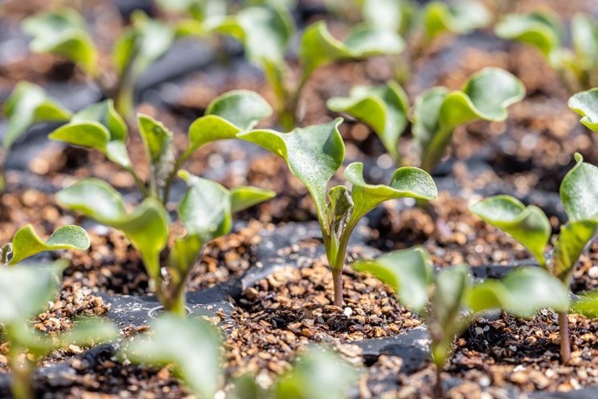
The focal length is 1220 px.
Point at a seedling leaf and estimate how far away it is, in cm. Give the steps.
Pixel: (306, 155)
Edges: (256, 129), (332, 175)
Size in pixels = √((332 − 256)² + (175 − 129)²) = 89 px
True size ≈ 2.1 cm
Distance = focal length × true size ÷ size in pixels = 1220 × 2.1 ÷ 89 = 28.8 cm
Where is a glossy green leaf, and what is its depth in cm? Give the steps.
Pixel: (118, 218)
Edges: (70, 186), (165, 244)
Size in pixels = √((165 − 70)² + (244 − 186)²) = 111 px
True size ≈ 2.4 cm
Distance = focal length × true size ÷ size in pixels = 1220 × 2.4 ÷ 111 = 26.4 cm
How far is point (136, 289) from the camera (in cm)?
32.5
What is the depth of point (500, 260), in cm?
32.7
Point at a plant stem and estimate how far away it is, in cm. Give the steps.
Pixel: (564, 337)
Edges: (563, 311), (566, 364)
Size in pixels = √((566 − 563)² + (364 − 311)²) = 53 px
True size ≈ 1.2 cm
Distance = focal length × true size ÷ size in pixels = 1220 × 1.2 ÷ 53 = 27.6 cm
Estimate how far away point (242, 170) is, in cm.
37.9
